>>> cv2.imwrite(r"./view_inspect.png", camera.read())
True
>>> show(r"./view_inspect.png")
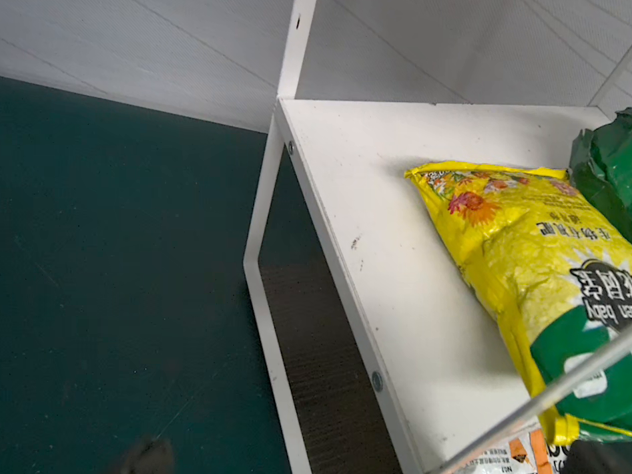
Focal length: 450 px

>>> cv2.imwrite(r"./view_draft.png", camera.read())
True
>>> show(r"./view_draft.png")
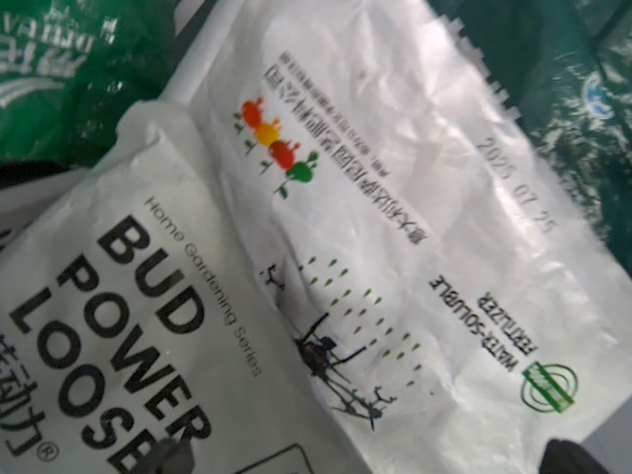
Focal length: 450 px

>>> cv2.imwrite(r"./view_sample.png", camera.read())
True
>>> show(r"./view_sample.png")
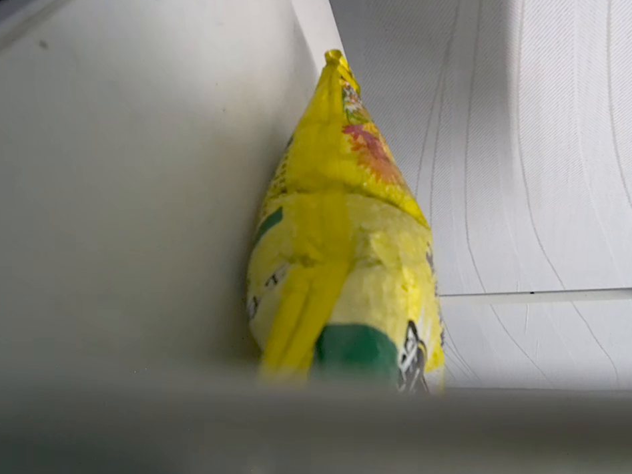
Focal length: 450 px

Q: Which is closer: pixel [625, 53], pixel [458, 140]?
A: pixel [625, 53]
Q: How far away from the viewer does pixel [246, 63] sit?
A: 12.2 centimetres
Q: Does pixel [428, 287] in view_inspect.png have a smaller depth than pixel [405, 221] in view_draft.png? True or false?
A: false
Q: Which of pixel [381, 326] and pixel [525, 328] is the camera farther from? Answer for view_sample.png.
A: pixel [525, 328]
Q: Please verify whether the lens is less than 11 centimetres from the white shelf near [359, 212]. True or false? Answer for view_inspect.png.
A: false
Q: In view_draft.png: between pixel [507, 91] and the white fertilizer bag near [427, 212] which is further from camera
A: pixel [507, 91]
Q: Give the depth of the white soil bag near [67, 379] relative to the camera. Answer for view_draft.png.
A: 15.2 centimetres
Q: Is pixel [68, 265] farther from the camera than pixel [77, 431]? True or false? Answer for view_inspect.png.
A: true
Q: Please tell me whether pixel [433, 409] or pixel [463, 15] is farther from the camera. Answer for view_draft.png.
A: pixel [463, 15]
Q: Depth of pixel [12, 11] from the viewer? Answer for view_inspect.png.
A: 45.3 centimetres
